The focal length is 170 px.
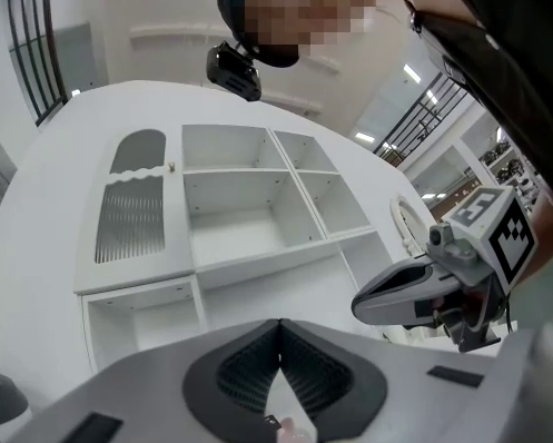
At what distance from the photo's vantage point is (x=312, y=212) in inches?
23.03

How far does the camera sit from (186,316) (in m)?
0.480

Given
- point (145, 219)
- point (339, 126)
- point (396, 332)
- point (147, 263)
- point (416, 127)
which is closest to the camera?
point (147, 263)

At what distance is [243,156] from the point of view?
2.921ft

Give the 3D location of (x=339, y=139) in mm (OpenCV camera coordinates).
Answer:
(703, -925, 1757)

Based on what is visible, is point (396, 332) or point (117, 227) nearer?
point (117, 227)

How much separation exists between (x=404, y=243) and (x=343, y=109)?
5055mm

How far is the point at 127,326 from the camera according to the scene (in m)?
0.363

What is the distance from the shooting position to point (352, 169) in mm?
1435

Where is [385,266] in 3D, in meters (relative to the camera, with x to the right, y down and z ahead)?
(0.468, 0.184, 0.632)

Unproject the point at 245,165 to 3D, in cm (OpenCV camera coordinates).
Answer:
(-17.7, -32.4, 94.3)

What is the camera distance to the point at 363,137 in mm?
5279

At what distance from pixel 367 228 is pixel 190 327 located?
769 millimetres

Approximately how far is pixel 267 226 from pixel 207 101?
1356mm

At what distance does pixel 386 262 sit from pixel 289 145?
77.0cm

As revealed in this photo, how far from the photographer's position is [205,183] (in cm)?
55.9

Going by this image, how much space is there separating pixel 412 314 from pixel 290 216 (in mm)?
600

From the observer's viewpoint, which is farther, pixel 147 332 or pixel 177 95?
pixel 177 95

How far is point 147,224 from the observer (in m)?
0.361

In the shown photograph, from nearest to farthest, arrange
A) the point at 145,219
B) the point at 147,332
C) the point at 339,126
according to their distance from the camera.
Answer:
the point at 145,219, the point at 147,332, the point at 339,126

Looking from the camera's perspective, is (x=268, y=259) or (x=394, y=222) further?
(x=394, y=222)

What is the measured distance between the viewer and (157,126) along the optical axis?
22.07 inches

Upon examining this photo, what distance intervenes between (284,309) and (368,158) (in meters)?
1.913
